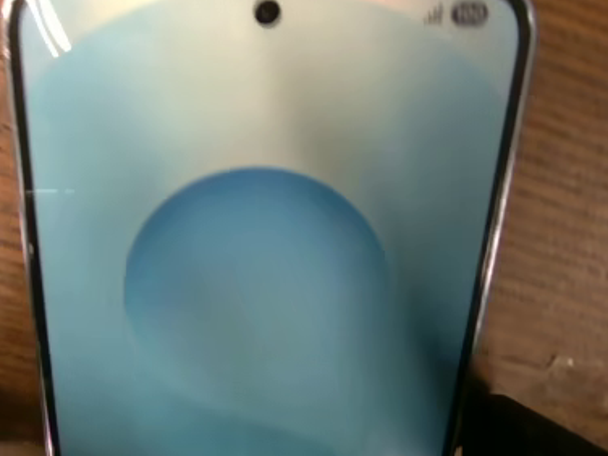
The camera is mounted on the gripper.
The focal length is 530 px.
How far into the scene is the point at 466,7, counting from the camera?
~80 mm
Depth estimate for the point at 141,118, please.
~77 mm
In this picture, how far from the camera is the point at 400,89?
~81 mm
distance camera the point at 466,335
~96 mm
60 mm — is the point at 495,230 closer than that to the camera? Write 1 for yes and 0 for no.
0
The point at 322,244 — depth?
~86 mm
Need depth of the point at 526,277 from the camera.
~95 mm
